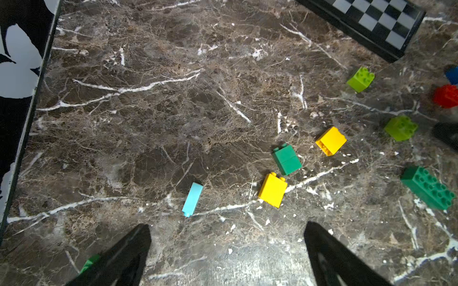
> How far across, left or right, is the small yellow brick near (274, 186) from the jaws? Round it.
Right by 8 centimetres
> Hey, is the small dark green plastic brick near (285, 157) within 10 centimetres of your fingertips right now? Return a boolean.
False
